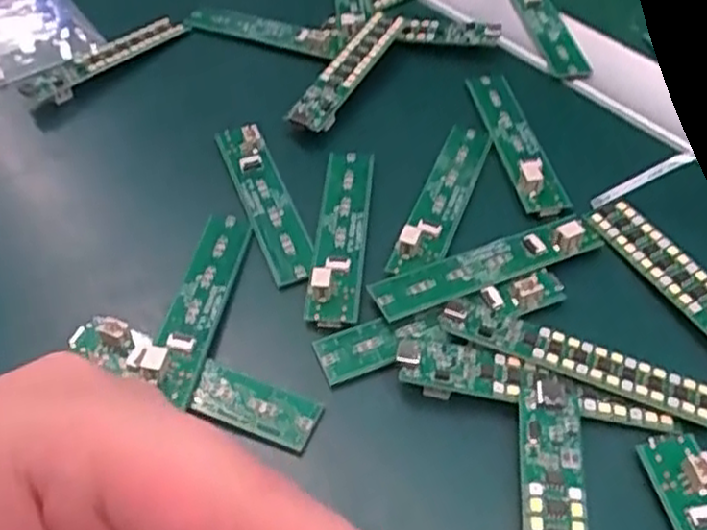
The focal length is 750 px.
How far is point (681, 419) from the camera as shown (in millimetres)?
218

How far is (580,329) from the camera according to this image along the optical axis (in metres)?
0.238

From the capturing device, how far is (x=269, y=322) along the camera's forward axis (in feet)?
0.806

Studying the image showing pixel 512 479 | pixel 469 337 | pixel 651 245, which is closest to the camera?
pixel 512 479

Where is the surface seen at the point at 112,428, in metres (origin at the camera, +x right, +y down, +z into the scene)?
(-0.036, 0.024, 0.112)

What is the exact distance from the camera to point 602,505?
0.202 meters

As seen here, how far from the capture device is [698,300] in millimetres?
241

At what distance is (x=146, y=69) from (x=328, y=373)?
177mm

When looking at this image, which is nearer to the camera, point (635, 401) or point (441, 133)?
point (635, 401)

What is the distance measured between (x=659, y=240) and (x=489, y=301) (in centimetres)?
6.6

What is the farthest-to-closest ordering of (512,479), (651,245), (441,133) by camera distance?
1. (441,133)
2. (651,245)
3. (512,479)

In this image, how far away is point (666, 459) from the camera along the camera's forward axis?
0.687 feet

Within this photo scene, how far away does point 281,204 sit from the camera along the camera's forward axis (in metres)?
0.275

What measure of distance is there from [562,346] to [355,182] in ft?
0.328

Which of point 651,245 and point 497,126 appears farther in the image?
point 497,126

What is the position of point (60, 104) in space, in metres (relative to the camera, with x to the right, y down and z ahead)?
(-0.127, -0.070, 0.326)

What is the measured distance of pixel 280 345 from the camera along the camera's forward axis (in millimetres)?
241

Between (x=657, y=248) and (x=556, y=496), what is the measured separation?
3.96 inches

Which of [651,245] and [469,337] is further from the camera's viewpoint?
[651,245]

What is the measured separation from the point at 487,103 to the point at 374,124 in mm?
49

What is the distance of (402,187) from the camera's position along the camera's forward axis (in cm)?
28.0

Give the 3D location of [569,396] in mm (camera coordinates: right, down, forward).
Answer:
(63, 38, 219)

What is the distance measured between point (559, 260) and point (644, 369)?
47 mm
